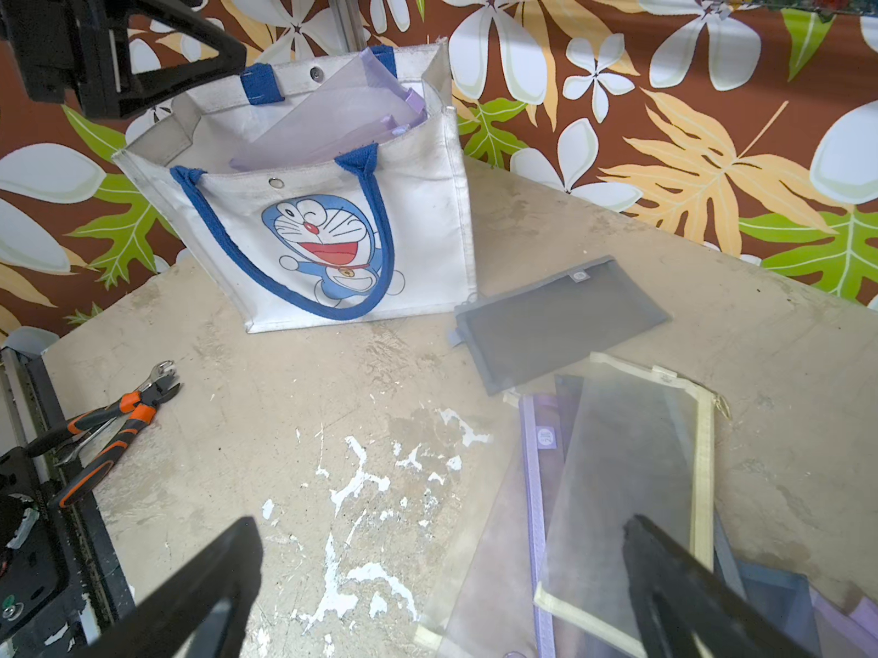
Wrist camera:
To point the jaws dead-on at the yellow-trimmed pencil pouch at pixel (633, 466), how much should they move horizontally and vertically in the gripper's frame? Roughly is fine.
16 cm right / 15 cm down
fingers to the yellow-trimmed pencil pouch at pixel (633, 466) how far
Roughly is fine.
around 28 cm
